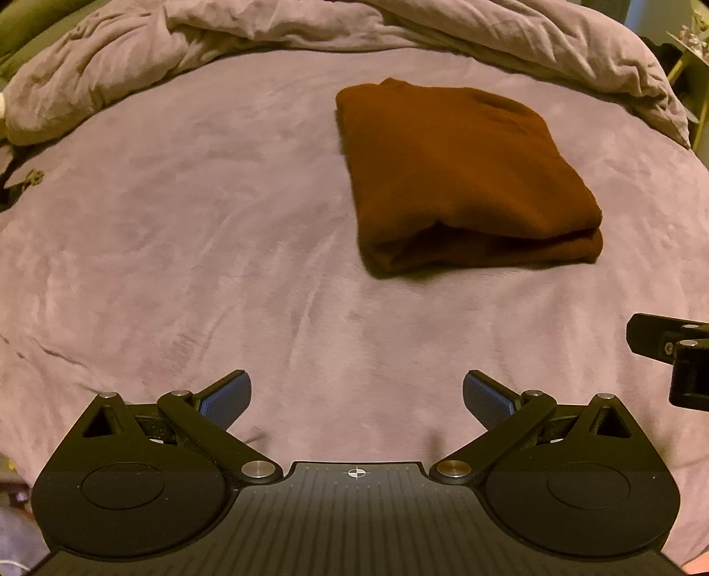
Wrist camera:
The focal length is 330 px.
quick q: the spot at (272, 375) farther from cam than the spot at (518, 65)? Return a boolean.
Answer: false
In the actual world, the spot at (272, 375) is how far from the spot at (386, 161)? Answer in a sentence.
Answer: A string stretched from the spot at (272, 375) to the spot at (386, 161) would measure 187 millimetres.
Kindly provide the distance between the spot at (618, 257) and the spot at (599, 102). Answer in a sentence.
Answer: The spot at (599, 102) lies at a distance from the spot at (618, 257) of about 393 millimetres.
